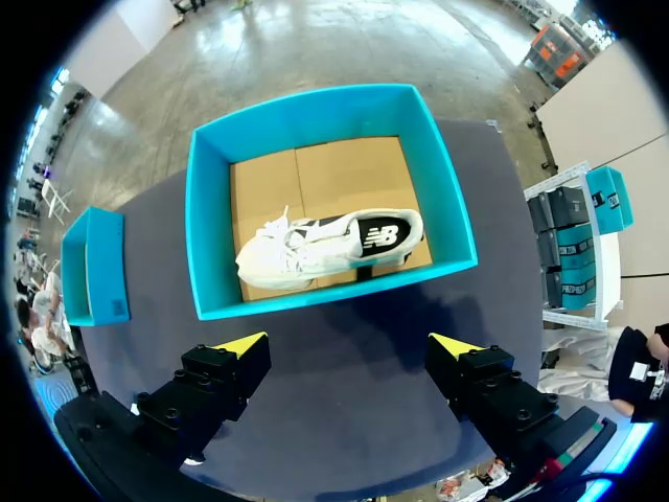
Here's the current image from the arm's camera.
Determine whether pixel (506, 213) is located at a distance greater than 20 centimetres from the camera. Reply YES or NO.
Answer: YES
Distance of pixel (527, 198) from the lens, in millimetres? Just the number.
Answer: 1020
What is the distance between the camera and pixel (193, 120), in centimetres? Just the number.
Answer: 122.0
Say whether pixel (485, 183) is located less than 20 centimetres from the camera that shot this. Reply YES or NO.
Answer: NO
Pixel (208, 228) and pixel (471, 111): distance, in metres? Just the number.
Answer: 1.970
